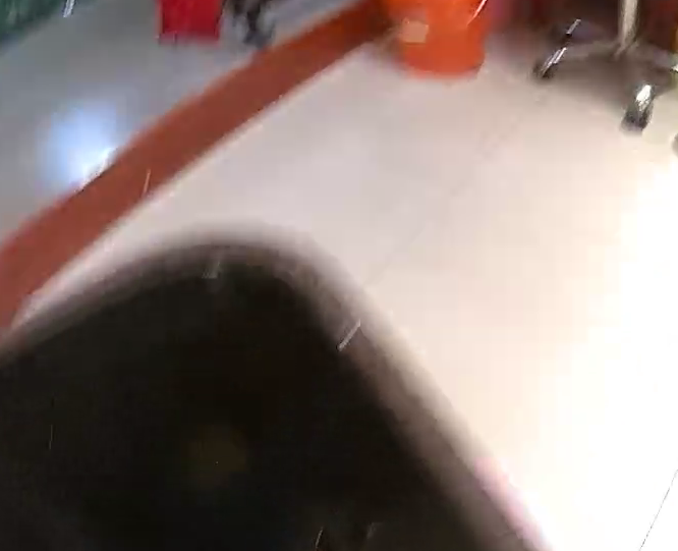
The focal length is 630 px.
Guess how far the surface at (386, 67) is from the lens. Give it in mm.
1629 millimeters.
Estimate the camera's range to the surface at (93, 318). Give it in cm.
24.4 centimeters.
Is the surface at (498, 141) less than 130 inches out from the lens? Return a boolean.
True
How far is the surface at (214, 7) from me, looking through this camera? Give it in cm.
150.9 centimeters.
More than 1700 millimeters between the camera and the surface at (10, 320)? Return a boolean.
False
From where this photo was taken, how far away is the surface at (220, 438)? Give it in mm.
302 millimeters.
